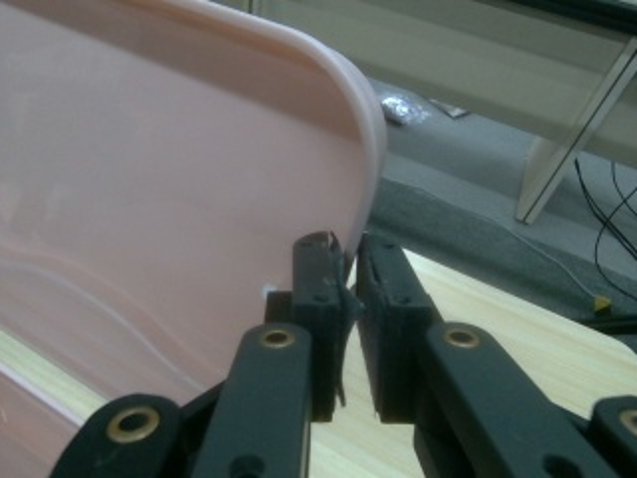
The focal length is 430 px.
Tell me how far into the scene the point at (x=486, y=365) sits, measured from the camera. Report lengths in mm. About 65 millimeters.
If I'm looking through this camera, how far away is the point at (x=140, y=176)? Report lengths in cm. It's 16.9 centimeters away.
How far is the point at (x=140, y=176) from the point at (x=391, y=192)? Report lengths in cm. 150.5 centimeters
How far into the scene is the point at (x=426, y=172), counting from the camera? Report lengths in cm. It's about 176.9 centimeters away.
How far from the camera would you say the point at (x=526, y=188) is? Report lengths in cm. 166.6 centimeters, roughly.
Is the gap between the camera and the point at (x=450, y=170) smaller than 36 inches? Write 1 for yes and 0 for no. 0
